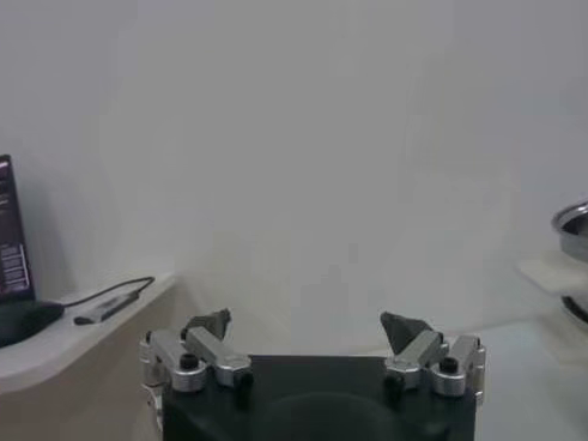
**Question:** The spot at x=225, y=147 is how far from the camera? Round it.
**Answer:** Approx. 66 centimeters

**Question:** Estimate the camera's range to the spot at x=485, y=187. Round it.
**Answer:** Approx. 62 centimeters

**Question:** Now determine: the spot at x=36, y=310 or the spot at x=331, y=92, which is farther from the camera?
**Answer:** The spot at x=331, y=92

